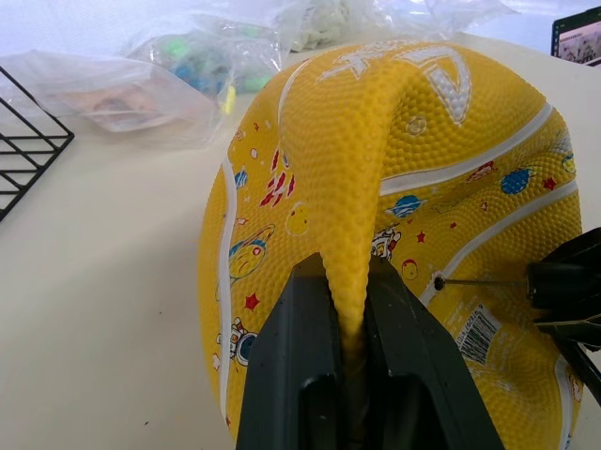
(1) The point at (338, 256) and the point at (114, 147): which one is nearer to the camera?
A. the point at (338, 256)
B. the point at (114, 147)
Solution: A
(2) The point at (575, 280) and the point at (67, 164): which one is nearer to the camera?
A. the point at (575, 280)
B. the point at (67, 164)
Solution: A
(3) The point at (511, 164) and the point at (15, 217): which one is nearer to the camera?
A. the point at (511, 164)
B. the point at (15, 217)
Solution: A
